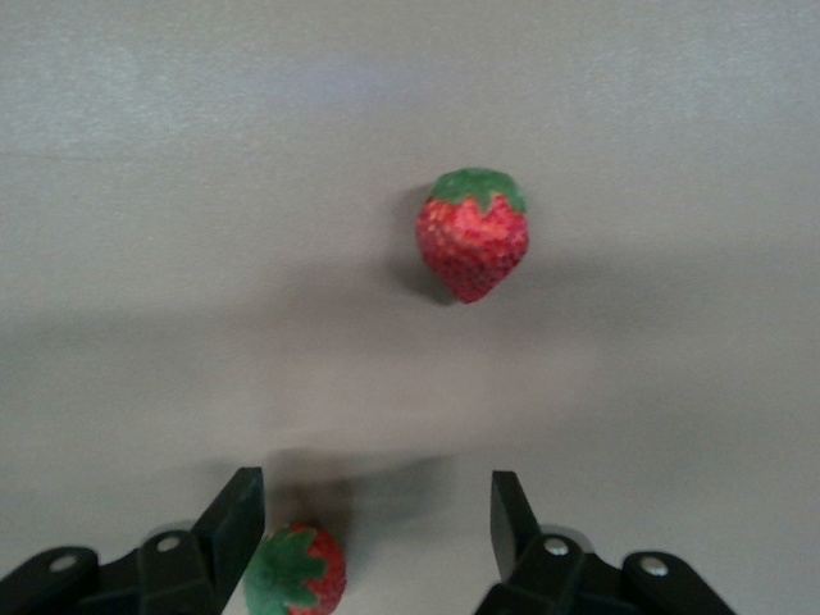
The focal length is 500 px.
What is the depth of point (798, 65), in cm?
15.5
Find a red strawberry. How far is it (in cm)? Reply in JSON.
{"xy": [470, 223], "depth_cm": 12.7}
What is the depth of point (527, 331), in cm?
16.5
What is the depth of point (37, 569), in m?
0.10
